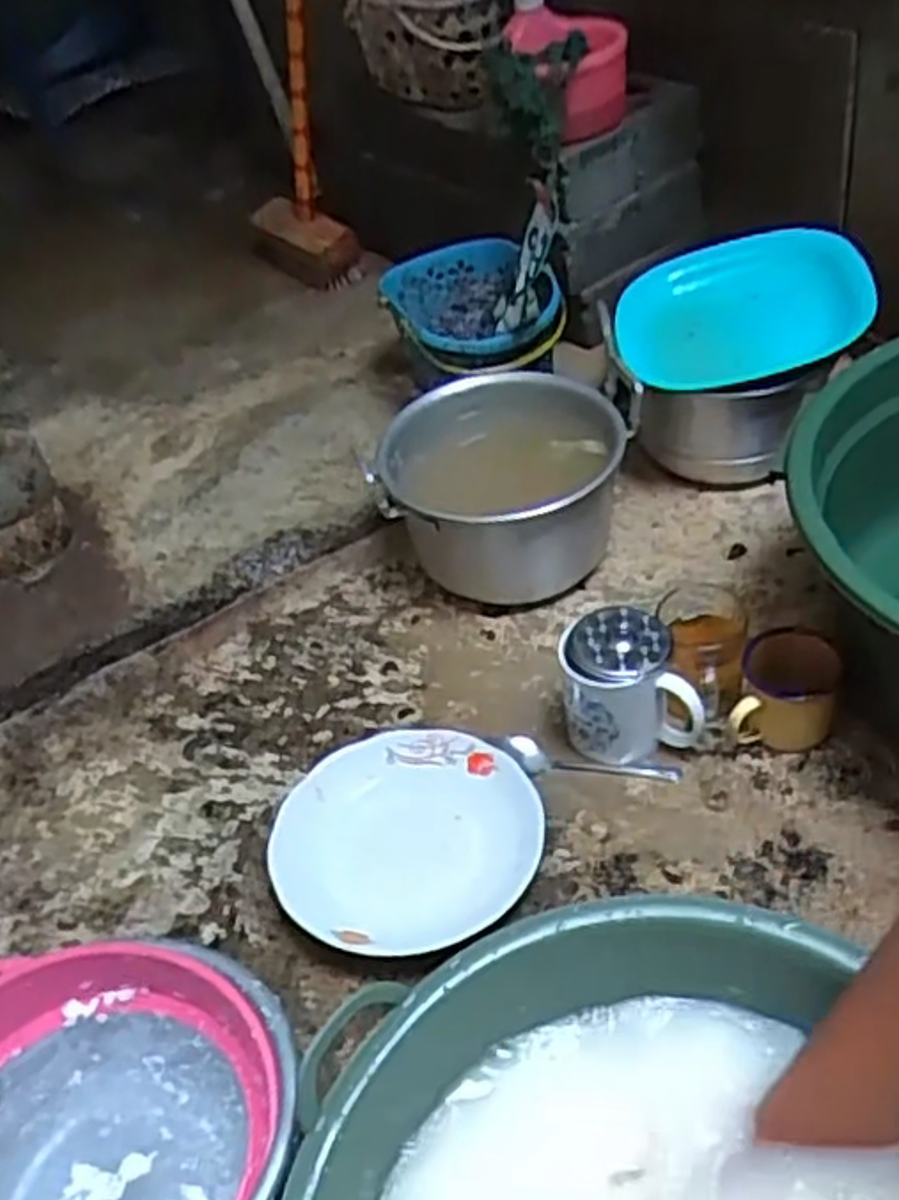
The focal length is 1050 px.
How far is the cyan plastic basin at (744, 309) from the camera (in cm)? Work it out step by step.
Edges: (612, 348), (873, 275)
Real size ≈ 26.7 cm
Size in pixels = √((873 - 612)² + (348 - 275)²) = 271 px
Depth = focal length · real size / size in pixels = 1050 · 26.7 / 271 = 103.5 cm
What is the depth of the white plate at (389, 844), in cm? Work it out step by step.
Edges: (267, 844), (546, 844)
Real size ≈ 20.7 cm
Size in pixels = 546 - 267 = 279 px
Depth = focal length · real size / size in pixels = 1050 · 20.7 / 279 = 77.9 cm
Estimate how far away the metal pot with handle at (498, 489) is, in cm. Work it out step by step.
Edges: (368, 471), (620, 471)
Real size ≈ 23.0 cm
Size in pixels = 620 - 368 = 252 px
Depth = focal length · real size / size in pixels = 1050 · 23.0 / 252 = 95.8 cm
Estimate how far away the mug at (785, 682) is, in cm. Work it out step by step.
Edges: (785, 626), (785, 753)
Real size ≈ 9.8 cm
Size in pixels = 753 - 626 = 127 px
Depth = focal length · real size / size in pixels = 1050 · 9.8 / 127 = 81.0 cm
